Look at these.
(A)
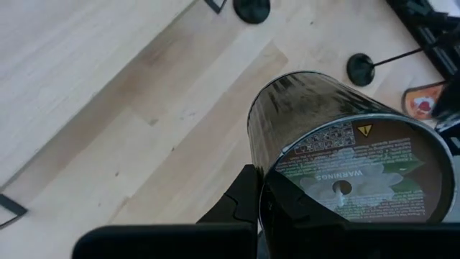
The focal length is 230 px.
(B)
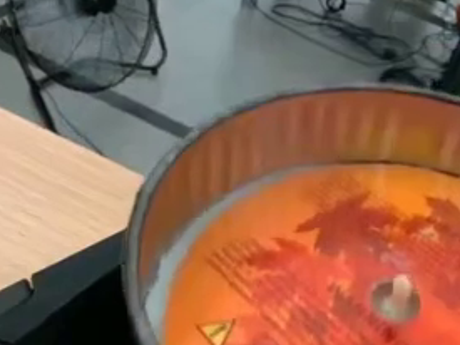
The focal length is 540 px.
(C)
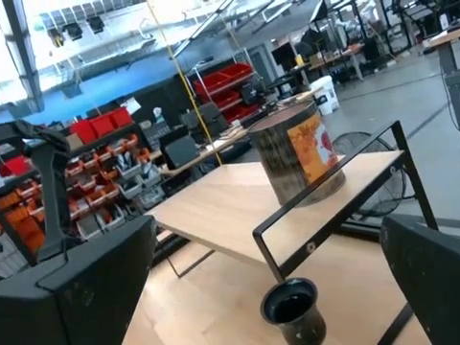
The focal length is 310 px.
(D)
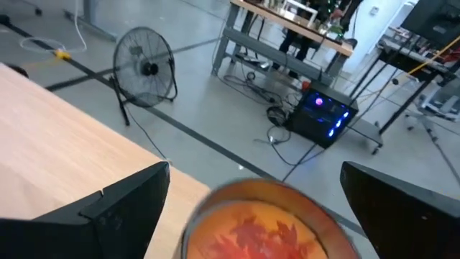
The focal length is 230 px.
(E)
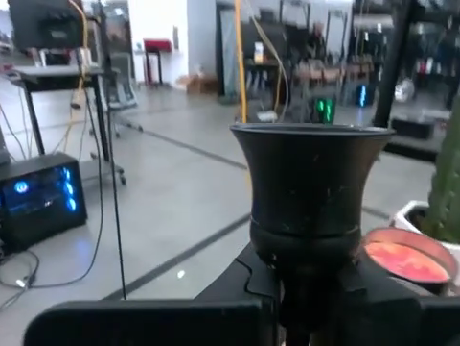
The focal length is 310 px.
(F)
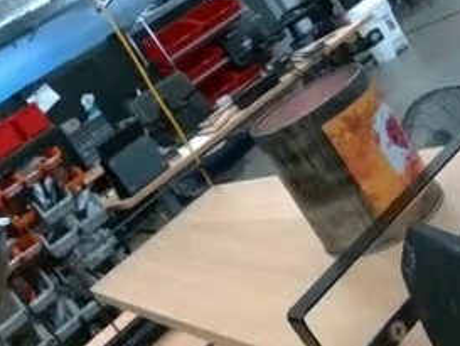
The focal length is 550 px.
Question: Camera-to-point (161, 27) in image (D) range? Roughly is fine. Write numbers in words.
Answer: three thousand three hundred twenty-nine millimetres

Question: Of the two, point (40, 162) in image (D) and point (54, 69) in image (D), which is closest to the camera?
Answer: point (40, 162) in image (D)

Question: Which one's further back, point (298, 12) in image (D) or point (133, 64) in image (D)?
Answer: point (298, 12) in image (D)

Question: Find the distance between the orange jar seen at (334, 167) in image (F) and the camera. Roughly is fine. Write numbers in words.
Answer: three hundred seven millimetres

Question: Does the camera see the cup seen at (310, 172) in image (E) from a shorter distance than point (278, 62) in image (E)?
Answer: yes

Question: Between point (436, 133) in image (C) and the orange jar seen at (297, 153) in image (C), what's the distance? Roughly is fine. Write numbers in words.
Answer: three thousand thirty-five millimetres

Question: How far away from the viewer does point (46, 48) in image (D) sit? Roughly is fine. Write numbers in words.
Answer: two thousand thirty-four millimetres

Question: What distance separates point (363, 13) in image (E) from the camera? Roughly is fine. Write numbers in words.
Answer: five thousand one hundred thirty-two millimetres

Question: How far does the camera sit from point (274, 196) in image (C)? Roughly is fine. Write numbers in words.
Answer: three hundred seventy millimetres

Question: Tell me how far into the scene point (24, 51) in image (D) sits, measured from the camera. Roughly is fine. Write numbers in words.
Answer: one thousand eight hundred eighty-four millimetres

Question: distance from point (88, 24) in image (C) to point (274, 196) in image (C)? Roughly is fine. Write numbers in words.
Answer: four thousand four hundred twenty-three millimetres

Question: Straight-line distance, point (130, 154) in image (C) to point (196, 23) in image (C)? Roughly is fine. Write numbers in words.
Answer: three thousand one hundred sixty-one millimetres

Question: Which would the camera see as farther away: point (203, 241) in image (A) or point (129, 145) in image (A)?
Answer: point (129, 145) in image (A)

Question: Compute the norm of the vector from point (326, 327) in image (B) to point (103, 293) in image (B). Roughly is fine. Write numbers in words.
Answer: thirty-four millimetres

